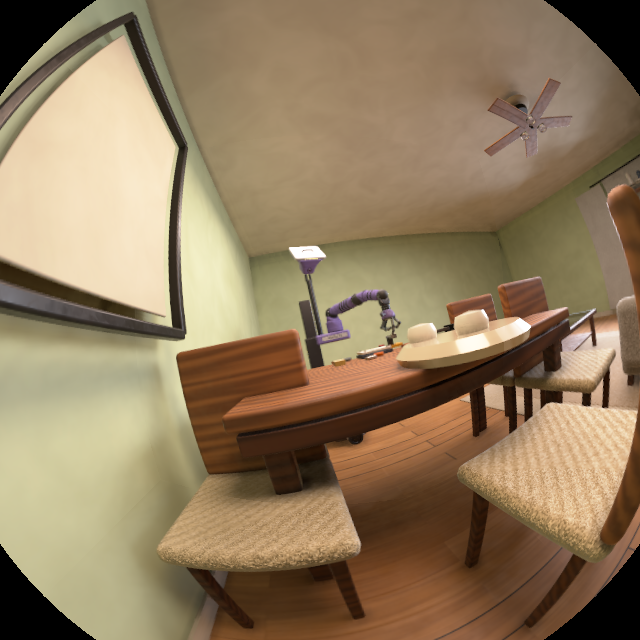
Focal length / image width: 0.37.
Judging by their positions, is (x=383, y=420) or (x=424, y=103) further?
(x=424, y=103)

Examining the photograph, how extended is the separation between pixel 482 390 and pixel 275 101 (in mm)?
2595

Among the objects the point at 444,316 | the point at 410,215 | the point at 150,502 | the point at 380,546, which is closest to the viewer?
the point at 150,502

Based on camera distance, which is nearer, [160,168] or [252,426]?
[252,426]

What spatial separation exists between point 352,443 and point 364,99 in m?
2.87

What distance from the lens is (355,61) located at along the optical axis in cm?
91.8

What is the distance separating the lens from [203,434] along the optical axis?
2.265ft

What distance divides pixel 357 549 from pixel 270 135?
2.46 m

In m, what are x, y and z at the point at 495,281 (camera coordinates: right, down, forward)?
(4.249, -0.932, 4.548)

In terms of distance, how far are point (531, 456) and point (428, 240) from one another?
494.3 centimetres

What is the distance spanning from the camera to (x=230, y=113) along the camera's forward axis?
1218 millimetres

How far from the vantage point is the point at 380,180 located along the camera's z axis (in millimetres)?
2536

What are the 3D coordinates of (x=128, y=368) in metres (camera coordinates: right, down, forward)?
(-0.596, 0.151, 0.552)

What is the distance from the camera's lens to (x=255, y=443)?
0.49 metres

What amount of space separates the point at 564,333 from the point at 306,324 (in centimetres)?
181.6

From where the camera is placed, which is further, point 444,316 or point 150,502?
point 444,316

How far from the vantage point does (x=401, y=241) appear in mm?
4385

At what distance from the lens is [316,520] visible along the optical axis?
0.39m

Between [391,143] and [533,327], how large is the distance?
224.3cm

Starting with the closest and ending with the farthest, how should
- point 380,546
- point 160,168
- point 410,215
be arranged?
point 380,546 < point 160,168 < point 410,215

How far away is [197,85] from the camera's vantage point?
861 millimetres

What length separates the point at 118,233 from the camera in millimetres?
459

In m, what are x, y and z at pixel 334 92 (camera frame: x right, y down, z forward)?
(0.112, -1.761, 1.213)
